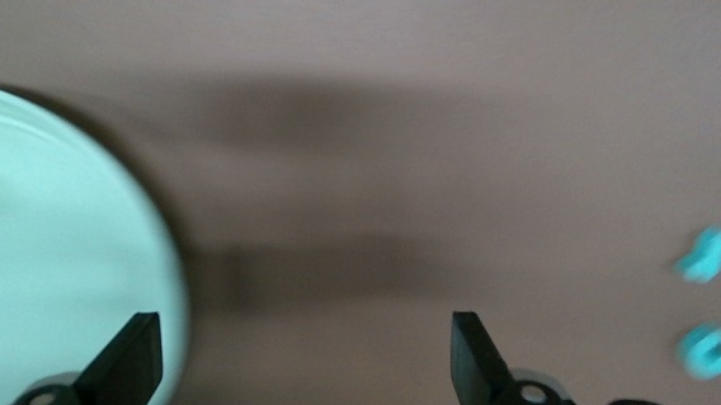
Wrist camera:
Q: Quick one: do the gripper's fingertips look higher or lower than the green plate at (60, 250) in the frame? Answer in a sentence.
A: The gripper's fingertips are lower in the frame.
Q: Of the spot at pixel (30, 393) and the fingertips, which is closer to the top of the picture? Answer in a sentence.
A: The fingertips are closer to the top edge than the spot at pixel (30, 393).
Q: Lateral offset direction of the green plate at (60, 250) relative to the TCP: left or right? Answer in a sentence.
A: That's left.
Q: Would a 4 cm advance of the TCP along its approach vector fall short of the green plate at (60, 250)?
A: Yep.
